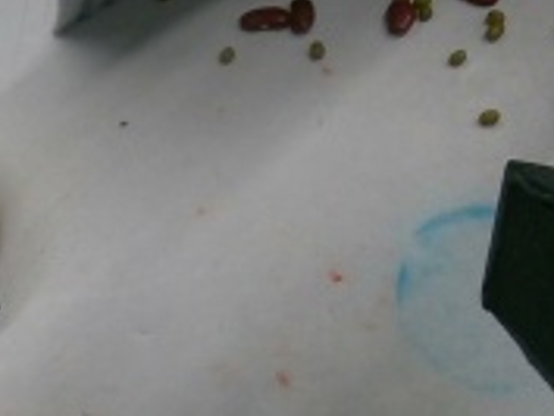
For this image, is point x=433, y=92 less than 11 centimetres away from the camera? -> No
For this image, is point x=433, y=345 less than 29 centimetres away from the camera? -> Yes
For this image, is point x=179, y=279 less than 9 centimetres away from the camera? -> No
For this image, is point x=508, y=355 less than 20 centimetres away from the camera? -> Yes
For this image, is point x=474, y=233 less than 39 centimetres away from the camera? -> Yes
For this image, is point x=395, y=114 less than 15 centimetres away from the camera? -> No
